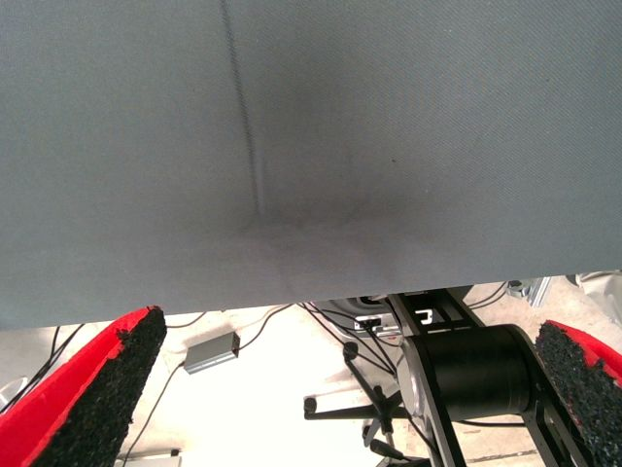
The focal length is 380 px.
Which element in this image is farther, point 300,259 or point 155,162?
point 300,259

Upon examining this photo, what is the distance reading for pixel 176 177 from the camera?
0.18 metres

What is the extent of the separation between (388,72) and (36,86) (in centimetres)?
14.8

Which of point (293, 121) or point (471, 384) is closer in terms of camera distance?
point (293, 121)

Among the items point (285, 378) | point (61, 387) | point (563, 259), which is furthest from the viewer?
point (285, 378)

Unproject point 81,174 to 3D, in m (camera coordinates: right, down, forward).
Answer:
(-0.111, -0.030, 0.176)

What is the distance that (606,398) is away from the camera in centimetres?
7.3

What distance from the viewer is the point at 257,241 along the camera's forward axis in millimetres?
204

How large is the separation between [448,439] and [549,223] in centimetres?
31.9

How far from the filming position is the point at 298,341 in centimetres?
148.0

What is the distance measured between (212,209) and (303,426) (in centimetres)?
181.2

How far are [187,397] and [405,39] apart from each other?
1741 mm

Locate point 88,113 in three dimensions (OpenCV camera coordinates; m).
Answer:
(-0.099, -0.054, 0.162)

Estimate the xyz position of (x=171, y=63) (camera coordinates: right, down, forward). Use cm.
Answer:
(-6.0, -7.2, 15.5)

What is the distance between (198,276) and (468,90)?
168 millimetres

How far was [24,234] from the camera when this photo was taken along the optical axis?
0.625 ft

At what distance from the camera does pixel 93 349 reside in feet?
0.24

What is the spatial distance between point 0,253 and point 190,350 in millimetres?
1355

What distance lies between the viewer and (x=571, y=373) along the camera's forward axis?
0.274 ft

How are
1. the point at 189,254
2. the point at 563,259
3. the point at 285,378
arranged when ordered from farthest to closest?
1. the point at 285,378
2. the point at 563,259
3. the point at 189,254

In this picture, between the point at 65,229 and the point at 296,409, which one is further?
the point at 296,409

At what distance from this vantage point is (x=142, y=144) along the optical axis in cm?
17.1

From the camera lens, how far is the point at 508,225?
0.697 feet
